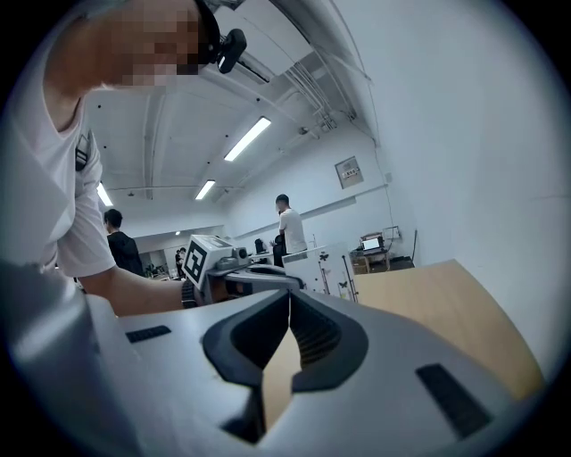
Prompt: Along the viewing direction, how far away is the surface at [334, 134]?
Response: 246.9 cm

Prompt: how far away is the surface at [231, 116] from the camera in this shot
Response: 196.5 cm

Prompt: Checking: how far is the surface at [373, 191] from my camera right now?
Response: 226.6 cm

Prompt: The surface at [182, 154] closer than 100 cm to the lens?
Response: Nope

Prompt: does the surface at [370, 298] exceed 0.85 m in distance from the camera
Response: Nope

